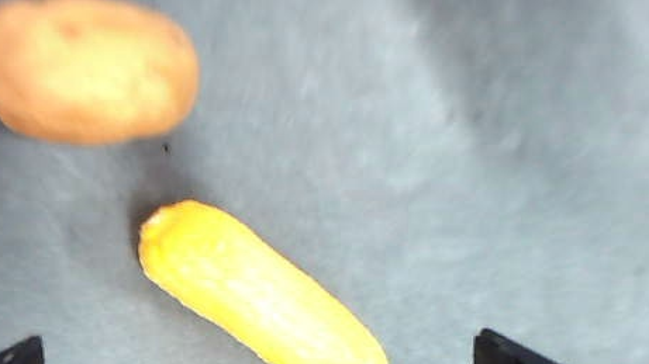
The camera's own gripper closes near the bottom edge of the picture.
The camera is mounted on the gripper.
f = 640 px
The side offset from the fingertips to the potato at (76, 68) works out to 0.070 metres left.
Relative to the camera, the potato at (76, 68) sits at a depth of 0.244 metres.
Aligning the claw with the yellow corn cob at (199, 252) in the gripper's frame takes 0.025 metres left and 0.028 metres down.
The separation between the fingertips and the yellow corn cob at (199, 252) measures 0.125 metres.
